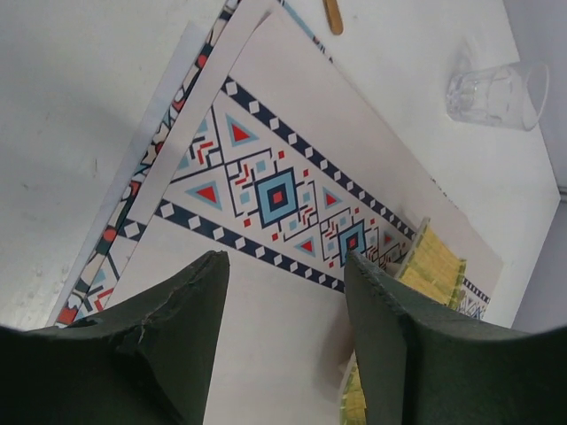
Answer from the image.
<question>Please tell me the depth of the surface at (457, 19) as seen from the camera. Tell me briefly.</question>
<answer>Measured from the camera, the surface at (457, 19) is 33.3 cm away.</answer>
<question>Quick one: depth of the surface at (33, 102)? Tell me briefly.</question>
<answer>The surface at (33, 102) appears at a camera distance of 14.4 cm.</answer>
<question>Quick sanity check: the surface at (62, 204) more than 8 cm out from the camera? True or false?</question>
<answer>True</answer>
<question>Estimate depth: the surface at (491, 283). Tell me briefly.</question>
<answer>The z-distance from the camera to the surface at (491, 283) is 57.2 cm.</answer>
